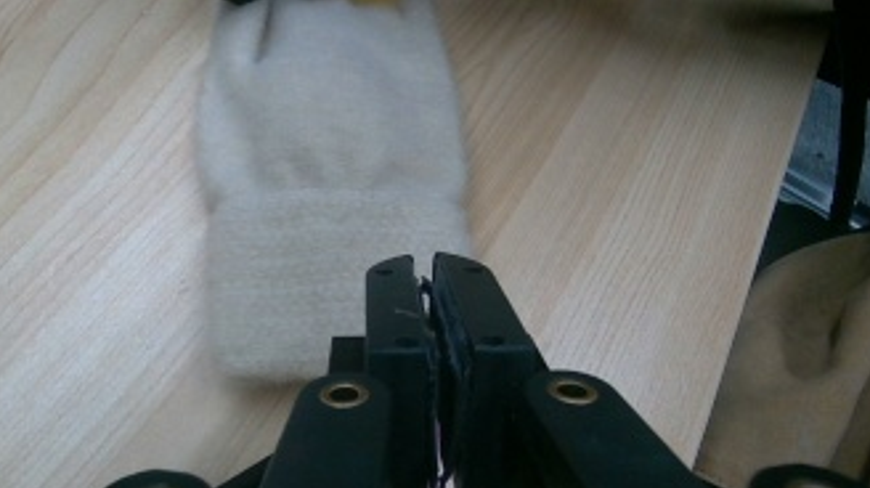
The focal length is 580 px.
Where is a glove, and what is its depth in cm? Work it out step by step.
Location: (332, 163)
Edges: (206, 194), (465, 176)
Size in pixels = √((465 - 206)² + (194 - 176)²) = 260 px
Physical size ≈ 8.1 cm
Distance from the camera = focal length × physical size / size in pixels = 580 × 8.1 / 260 = 18.1 cm
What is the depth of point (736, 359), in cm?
20.2
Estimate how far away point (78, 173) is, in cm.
17.8
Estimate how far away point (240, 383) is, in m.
0.159
